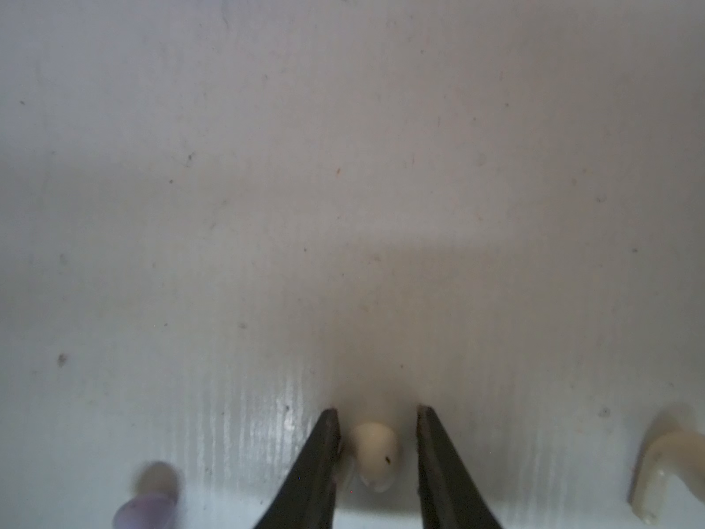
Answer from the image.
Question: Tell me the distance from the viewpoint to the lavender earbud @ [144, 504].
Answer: The camera is 99 millimetres from the lavender earbud @ [144, 504].

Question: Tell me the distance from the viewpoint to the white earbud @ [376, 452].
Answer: The camera is 98 millimetres from the white earbud @ [376, 452].

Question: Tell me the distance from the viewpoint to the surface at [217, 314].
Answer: The camera is 102 millimetres from the surface at [217, 314].

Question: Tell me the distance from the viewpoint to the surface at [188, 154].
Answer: The camera is 99 millimetres from the surface at [188, 154].

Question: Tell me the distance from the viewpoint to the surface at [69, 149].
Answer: The camera is 103 millimetres from the surface at [69, 149].

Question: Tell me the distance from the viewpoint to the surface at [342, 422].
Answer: The camera is 101 millimetres from the surface at [342, 422].

